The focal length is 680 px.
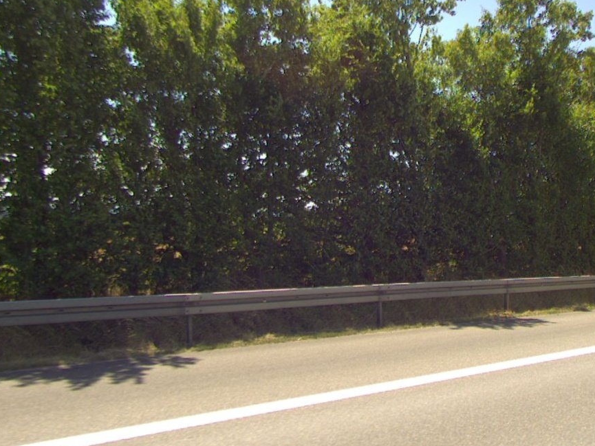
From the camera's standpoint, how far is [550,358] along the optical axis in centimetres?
869

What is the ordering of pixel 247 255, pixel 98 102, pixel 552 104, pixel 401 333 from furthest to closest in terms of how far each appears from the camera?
1. pixel 552 104
2. pixel 247 255
3. pixel 98 102
4. pixel 401 333

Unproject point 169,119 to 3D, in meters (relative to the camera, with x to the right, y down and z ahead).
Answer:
(-2.39, -1.87, 13.12)

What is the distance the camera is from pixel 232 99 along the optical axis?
14546 mm

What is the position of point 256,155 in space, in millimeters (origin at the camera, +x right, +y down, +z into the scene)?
(-922, -1513, 16217)

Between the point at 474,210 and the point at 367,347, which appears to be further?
the point at 474,210

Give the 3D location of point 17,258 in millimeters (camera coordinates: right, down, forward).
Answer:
(-4578, 573, 11550)

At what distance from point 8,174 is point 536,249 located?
14.8 m

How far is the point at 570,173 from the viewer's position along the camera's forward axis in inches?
838

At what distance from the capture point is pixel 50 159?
1197cm

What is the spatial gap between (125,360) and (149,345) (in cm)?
142

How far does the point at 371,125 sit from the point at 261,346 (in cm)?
772

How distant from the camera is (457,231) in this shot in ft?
60.2

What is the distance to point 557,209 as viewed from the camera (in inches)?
824

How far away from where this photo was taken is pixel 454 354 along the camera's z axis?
9.04 metres

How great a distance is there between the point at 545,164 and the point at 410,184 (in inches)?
247

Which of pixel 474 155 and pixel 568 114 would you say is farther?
pixel 568 114

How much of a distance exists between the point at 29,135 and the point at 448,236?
10218 millimetres

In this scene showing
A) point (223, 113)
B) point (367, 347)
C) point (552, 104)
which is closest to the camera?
point (367, 347)

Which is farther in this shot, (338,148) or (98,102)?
(338,148)

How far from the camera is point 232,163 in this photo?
13703 millimetres

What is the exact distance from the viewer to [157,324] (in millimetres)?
12571

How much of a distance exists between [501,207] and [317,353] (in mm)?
11508
